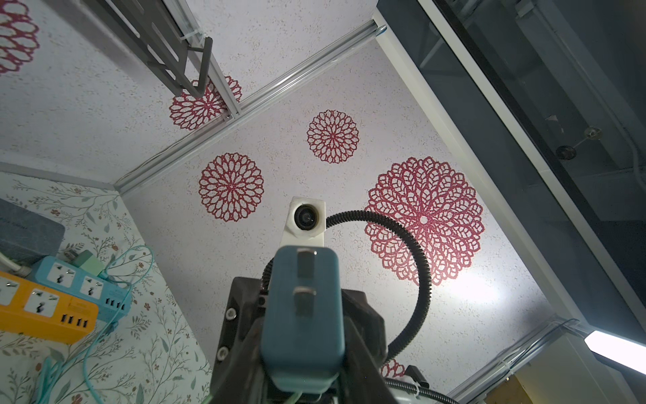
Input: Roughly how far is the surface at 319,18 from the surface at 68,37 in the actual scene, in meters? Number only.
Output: 0.511
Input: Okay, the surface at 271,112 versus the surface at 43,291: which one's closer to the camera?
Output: surface at 43,291
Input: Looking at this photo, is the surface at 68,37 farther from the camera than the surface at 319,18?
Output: No.
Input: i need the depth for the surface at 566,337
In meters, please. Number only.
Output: 0.673
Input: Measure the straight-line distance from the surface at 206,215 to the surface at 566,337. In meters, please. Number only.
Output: 1.141
